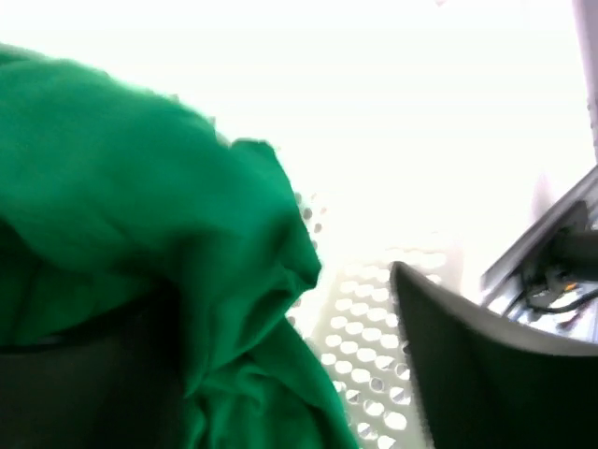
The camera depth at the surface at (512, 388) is 0.065 meters.
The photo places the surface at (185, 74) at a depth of 0.192 meters.
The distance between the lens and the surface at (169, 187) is 0.096 meters.
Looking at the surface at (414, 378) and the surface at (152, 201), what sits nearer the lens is the surface at (152, 201).
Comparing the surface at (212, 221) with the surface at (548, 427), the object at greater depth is the surface at (212, 221).
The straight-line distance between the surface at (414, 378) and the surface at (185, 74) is 0.180 meters.
